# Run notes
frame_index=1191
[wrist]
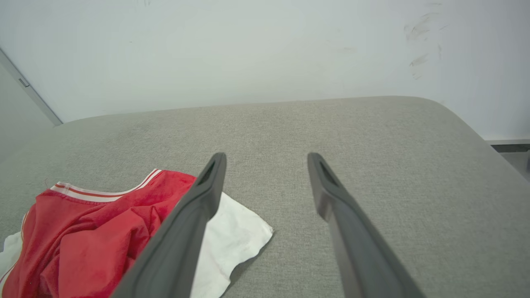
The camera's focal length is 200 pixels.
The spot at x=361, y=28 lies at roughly 53.6 cm from the camera.
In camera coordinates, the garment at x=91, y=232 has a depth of 23.2 cm.
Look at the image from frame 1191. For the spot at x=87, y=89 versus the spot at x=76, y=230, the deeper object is the spot at x=87, y=89.
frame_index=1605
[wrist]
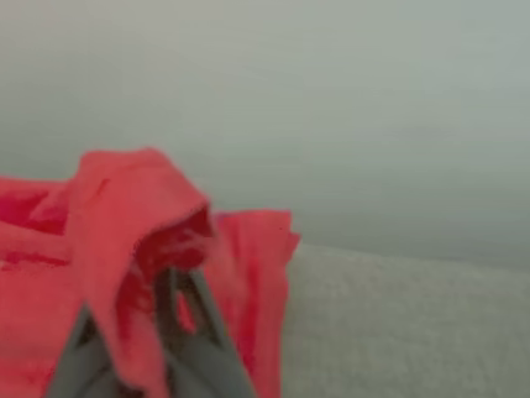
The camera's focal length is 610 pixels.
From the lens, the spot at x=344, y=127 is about 36.5 cm away.
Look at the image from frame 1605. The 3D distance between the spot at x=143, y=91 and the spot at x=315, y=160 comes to 11.4 cm.
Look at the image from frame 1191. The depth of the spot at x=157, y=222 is 24.0 cm.
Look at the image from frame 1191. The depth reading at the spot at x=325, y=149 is 33.7 cm.
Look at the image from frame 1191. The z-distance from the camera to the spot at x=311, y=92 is 66.2 cm.
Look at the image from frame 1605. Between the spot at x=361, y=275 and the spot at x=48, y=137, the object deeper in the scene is the spot at x=48, y=137.
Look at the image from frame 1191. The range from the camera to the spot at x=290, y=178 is 29.5 cm.
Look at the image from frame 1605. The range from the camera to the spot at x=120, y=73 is 33.6 cm.
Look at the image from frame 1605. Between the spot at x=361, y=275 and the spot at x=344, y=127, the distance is 13.5 cm.
